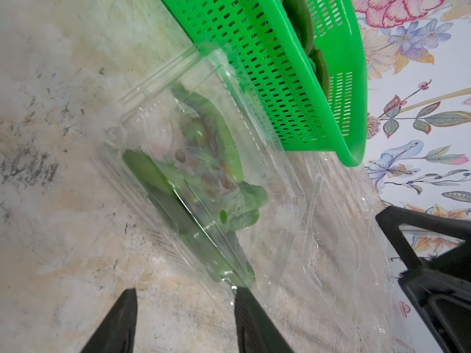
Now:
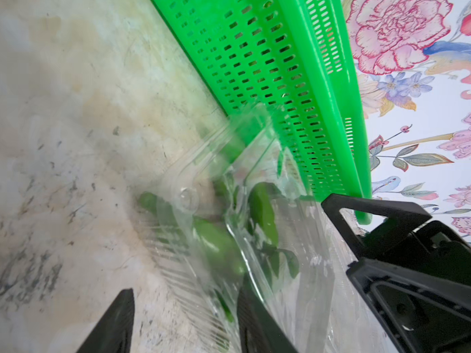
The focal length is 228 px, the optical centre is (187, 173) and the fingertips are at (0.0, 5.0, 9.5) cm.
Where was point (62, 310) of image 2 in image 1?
[59, 197]
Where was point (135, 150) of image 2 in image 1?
[119, 88]
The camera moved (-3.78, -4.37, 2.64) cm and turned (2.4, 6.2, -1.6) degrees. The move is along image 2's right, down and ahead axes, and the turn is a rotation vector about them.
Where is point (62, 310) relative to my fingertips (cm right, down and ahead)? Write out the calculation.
In image 1: (59, 197)
Lens distortion: small
Corrected for the turn = (59, 197) rotated by (-2.4, -6.2, 1.6) degrees = (23, 205)
Shift in y = 205 - 310 = -105 px
Pixels from centre = 205 - 173 = 32 px
Depth = (focal length * move down - pixels from centre * move ahead) / shift = (228 * (-4.37) - 32 * 2.64) / (-105) = (-996.36 - 84.48) / (-105) = -1080.84 / (-105) = 10.3 cm
Right of the camera ≈ -5.7 cm
Down from the camera ≈ 5.8 cm
Offset = (right, down, depth) - fingertips = (-5.7, 5.8, 10.3) - (0.0, 5.0, 9.5) = (-5.7, 0.8, 0.8) cm
Would the fingertips close on that exact spot? no
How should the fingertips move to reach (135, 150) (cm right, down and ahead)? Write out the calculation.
In image 1: (119, 88)
Lens distortion: small, but non-square pixels can throw off triangulation
Estimated depth ≈ 15.2 cm
Right of the camera = (x - centre x) * depth / focal length = (135 - 187) * 15.2 / 228 = -3.5 cm
Down from the camera = (y - centre y) * depth / focal length = (150 - 173) * 15.2 / 228 = -1.5 cm
Offset = (right, down, depth) - fingertips = (-3.5, -1.5, 15.2) - (0.0, 5.0, 9.5) = (-3.5, -6.5, 5.7) cm
Would the fingertips close on that exact spot? no
